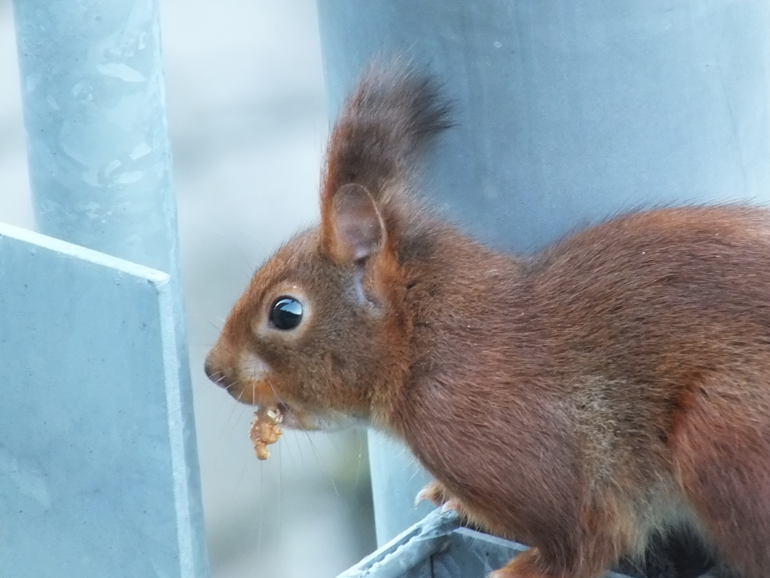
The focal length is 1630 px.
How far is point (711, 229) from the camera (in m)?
0.40
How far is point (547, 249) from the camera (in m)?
0.42
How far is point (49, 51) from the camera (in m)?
0.36
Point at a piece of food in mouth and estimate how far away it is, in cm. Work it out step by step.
Position in the image: (266, 430)
Edges: (259, 458), (271, 408)
Size in the image = sqrt((271 - 259)^2 + (458 - 408)^2) = 51 px
True size ≈ 1.4 cm
Distance from the camera = focal length * true size / size in the image = 1630 * 1.4 / 51 = 44.7 cm
